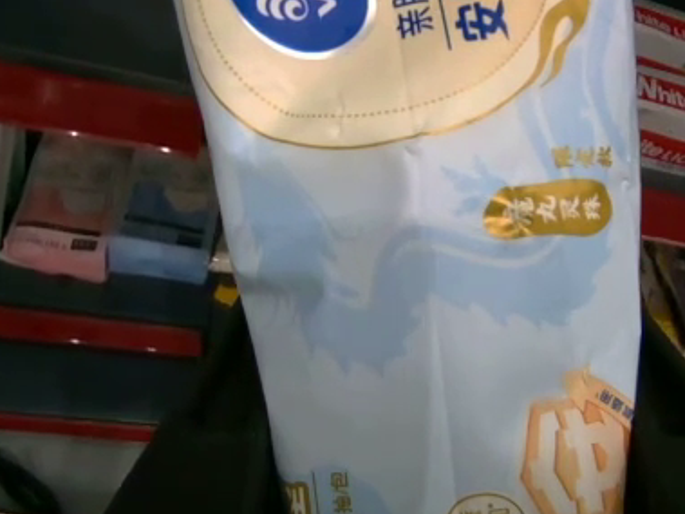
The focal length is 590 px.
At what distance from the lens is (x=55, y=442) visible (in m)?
1.08

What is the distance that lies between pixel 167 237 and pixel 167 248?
14 millimetres

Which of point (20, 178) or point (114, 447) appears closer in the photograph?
point (20, 178)

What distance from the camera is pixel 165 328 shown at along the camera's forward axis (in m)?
0.74

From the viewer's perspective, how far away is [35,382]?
1.03 meters

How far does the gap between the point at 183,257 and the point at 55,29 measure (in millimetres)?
385

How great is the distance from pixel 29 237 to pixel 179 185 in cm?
17.9

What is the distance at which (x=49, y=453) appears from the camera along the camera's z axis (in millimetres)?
1075

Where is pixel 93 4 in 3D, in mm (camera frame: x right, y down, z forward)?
(-161, -162, 401)

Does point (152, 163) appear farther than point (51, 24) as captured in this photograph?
Yes

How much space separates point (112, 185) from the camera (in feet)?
2.47

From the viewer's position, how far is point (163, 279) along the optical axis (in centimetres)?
75.4

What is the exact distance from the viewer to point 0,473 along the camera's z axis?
105.1 centimetres

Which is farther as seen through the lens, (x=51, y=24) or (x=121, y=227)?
(x=121, y=227)

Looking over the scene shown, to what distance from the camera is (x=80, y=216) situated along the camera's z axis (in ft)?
2.41

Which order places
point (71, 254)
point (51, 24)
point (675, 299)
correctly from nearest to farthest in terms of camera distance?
point (51, 24) < point (71, 254) < point (675, 299)

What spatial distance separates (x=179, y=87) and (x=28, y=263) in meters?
0.44

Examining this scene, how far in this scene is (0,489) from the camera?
1.05 metres

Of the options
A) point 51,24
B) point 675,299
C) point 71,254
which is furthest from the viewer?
point 675,299

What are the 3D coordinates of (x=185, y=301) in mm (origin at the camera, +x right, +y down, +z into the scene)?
(-195, 56, 751)

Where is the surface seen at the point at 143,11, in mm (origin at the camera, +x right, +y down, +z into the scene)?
(-131, -161, 408)

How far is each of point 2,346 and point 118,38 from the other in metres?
0.83

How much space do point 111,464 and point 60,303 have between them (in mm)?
483
